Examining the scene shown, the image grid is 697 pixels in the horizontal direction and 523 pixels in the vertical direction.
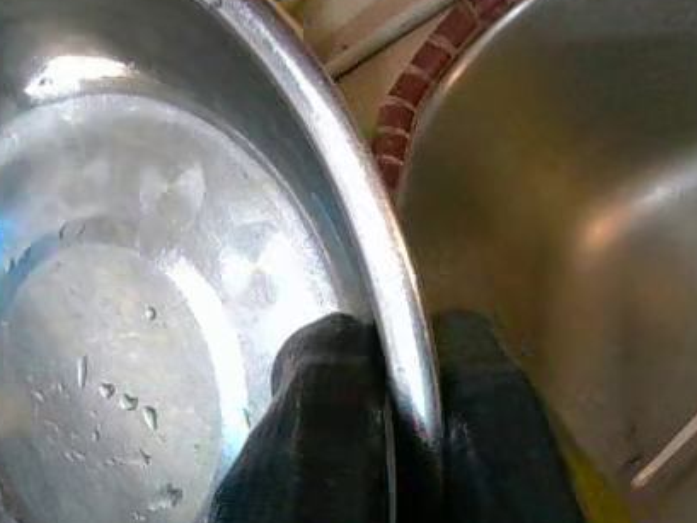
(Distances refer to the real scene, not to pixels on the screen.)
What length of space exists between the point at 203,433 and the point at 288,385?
2.45 inches

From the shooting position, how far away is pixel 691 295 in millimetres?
327

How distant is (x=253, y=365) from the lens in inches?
4.79

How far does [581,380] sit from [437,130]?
0.466 ft

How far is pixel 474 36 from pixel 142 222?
0.236 meters

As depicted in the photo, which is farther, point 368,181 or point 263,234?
point 263,234

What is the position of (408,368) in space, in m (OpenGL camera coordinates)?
(0.006, -0.011, -0.071)

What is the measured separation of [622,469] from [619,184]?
0.148m

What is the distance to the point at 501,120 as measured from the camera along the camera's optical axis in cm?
34.2

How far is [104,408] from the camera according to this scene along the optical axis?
0.138m

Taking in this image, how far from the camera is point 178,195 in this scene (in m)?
0.130

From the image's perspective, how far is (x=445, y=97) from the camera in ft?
1.092

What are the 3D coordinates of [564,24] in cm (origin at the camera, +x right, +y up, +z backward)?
(9.7, 10.6, -31.4)

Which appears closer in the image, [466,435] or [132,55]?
[466,435]

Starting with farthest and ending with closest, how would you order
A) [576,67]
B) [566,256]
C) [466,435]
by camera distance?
[566,256], [576,67], [466,435]

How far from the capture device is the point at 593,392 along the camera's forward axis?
33.1 centimetres

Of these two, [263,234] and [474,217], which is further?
[474,217]

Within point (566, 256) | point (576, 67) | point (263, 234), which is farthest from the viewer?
point (566, 256)

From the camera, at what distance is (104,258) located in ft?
0.458

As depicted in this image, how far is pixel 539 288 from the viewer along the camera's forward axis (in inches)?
14.38

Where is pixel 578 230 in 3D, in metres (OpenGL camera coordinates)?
(0.123, 0.016, -0.372)

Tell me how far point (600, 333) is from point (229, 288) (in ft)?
0.888
